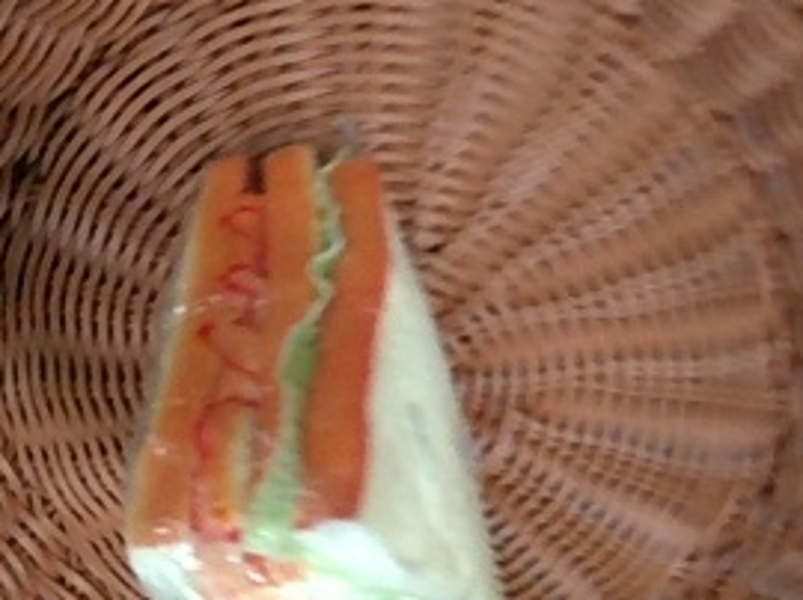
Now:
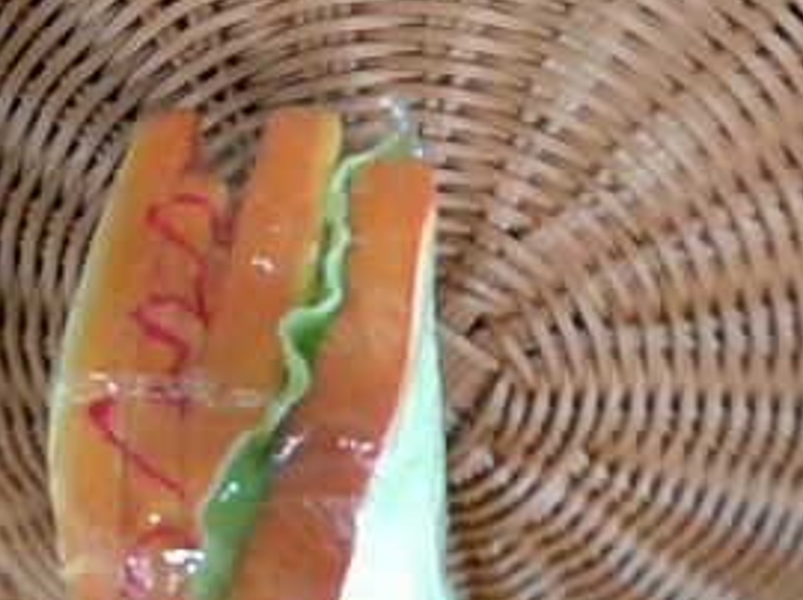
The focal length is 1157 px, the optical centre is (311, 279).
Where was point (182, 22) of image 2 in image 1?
[172, 135]
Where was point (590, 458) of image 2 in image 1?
[524, 415]
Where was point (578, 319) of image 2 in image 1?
[491, 307]
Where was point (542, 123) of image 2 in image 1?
[437, 167]
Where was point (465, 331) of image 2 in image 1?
hidden
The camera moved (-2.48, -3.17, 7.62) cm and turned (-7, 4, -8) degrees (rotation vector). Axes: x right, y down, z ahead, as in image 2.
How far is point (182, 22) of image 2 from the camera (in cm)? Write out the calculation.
In image 1: (172, 135)
Lens distortion: small
With the camera's turn undone = (172, 135) rotated by (7, -4, 8) degrees = (117, -38)
Parallax in x = 117 - 182 = -65 px
Pixels from centre = 117 - 311 = -194 px
Depth = (focal length × move right - pixels from centre × move ahead) / parallax = (1157 × (-2.48) - (-194) × 7.62) / (-65) = (-2869.36 - (-1478.28)) / (-65) = -1391.08 / (-65) = 21.4 cm
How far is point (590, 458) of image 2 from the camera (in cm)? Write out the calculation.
In image 1: (524, 415)
Lens distortion: small
With the camera's turn undone = (524, 415) rotated by (7, -4, 8) degrees = (429, 295)
Parallax in y = 295 - 458 = -163 px
Pixels from centre = 295 - 279 = 16 px
Depth = (focal length × move down - pixels from centre × move ahead) / parallax = (1157 × (-3.17) - 16 × 7.62) / (-163) = (-3667.69 - 121.92) / (-163) = -3789.61 / (-163) = 23.2 cm
